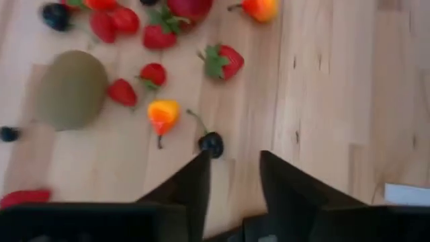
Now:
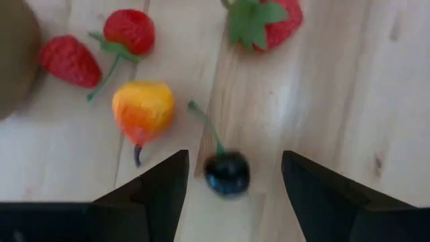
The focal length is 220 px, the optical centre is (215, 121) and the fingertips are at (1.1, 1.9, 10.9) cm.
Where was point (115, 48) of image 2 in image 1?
[146, 83]
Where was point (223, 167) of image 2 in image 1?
[208, 140]
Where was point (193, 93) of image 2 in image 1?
[189, 105]
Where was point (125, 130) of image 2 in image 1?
[155, 123]
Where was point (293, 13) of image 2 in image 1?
[235, 60]
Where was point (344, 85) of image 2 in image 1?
[272, 93]
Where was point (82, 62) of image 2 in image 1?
[128, 92]
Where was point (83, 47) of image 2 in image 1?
[128, 84]
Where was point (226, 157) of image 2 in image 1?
[209, 136]
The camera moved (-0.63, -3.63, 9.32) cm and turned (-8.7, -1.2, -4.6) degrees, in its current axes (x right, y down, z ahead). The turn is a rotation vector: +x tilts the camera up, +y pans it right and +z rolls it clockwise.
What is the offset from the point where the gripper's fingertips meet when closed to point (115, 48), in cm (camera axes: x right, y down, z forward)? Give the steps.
Same point in image 1: (146, 83)
Lens distortion: small
Without the rotation = (146, 83) rotated by (8.7, 1.2, 4.6) degrees = (153, 42)
Shift in x = 153 - 115 = 38 px
Pixels from centre = 153 - 215 = -62 px
Depth = (focal length × move right - pixels from centre × move ahead) / shift = (220 × (-0.63) - (-62) × 9.32) / 38 = (-138.6 - (-577.84)) / 38 = 439.24 / 38 = 11.6 cm
Right of the camera = (x - centre x) × depth / focal length = (115 - 215) × 11.6 / 220 = -5.3 cm
Down from the camera = (y - centre y) × depth / focal length = (48 - 121) × 11.6 / 220 = -3.8 cm
Offset = (right, down, depth) - fingertips = (-5.3, -3.8, 11.6) - (1.1, 1.9, 10.9) = (-6.4, -5.7, 0.7) cm
Between the fingers? no
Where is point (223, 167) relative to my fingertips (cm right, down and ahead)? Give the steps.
Same point in image 1: (208, 140)
Lens distortion: small
Without the rotation = (208, 140) rotated by (8.7, 1.2, 4.6) degrees = (212, 106)
Shift in y = 106 - 167 = -61 px
Pixels from centre = 106 - 121 = -15 px
Depth = (focal length × move down - pixels from centre × move ahead) / shift = (220 × (-3.63) - (-15) × 9.32) / (-61) = (-798.6 - (-139.8)) / (-61) = -658.8 / (-61) = 10.8 cm
Right of the camera = (x - centre x) × depth / focal length = (223 - 215) × 10.8 / 220 = 0.4 cm
Down from the camera = (y - centre y) × depth / focal length = (167 - 121) × 10.8 / 220 = 2.3 cm
Offset = (right, down, depth) - fingertips = (0.4, 2.3, 10.8) - (1.1, 1.9, 10.9) = (-0.7, 0.4, -0.1) cm
Between the fingers? yes
